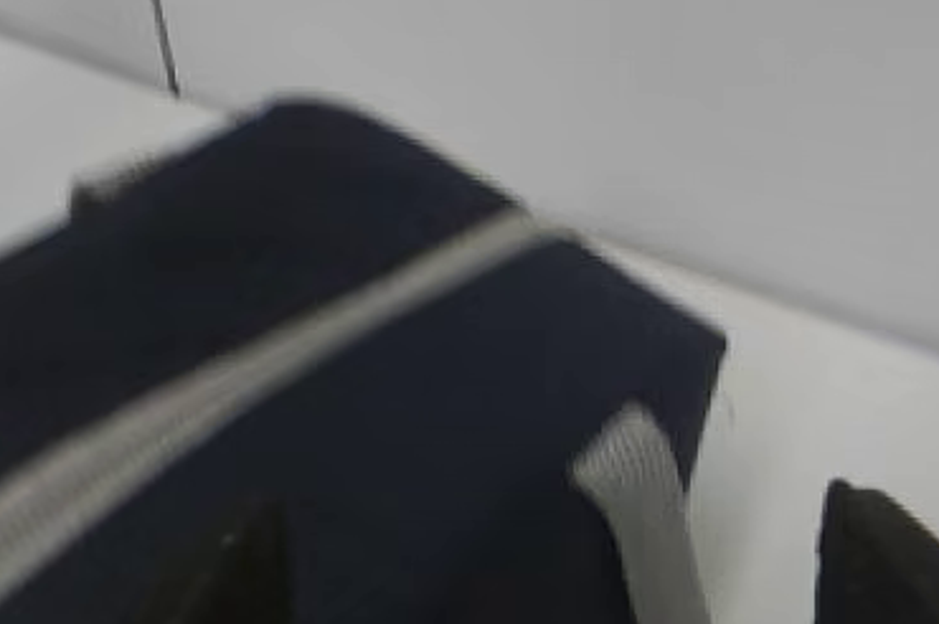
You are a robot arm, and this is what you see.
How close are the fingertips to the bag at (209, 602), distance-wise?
From the end effector fingertips to the bag at (209, 602) it is 3.7 cm.

